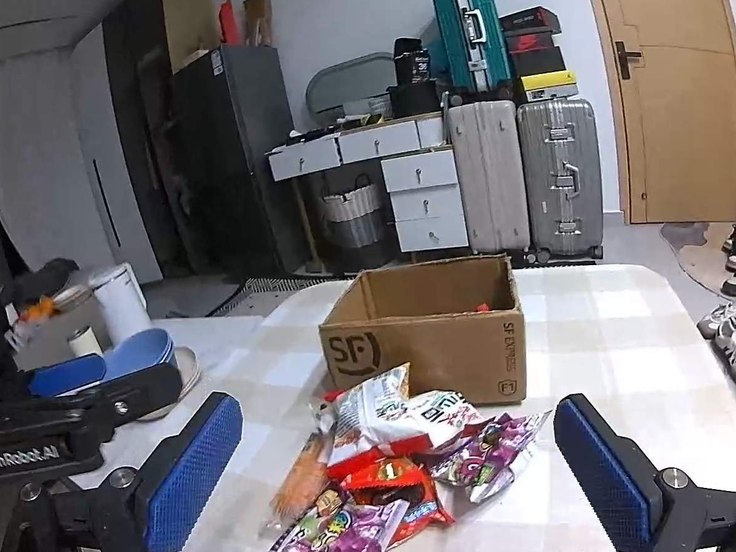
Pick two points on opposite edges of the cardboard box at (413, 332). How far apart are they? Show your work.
Physical size ≈ 20.9 cm
Edges: (320, 336), (524, 329)
Apparent size = √((524 - 320)² + (336 - 329)²) = 204 px
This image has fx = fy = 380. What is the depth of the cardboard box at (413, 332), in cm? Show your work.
Depth = focal length × physical size / apparent size = 380 × 20.9 / 204 = 38.9 cm
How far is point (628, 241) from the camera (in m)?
1.824
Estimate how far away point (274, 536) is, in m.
0.298
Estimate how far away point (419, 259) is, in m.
2.151
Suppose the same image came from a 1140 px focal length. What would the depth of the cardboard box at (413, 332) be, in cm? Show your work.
Depth = focal length × physical size / apparent size = 1140 × 20.9 / 204 = 116.8 cm
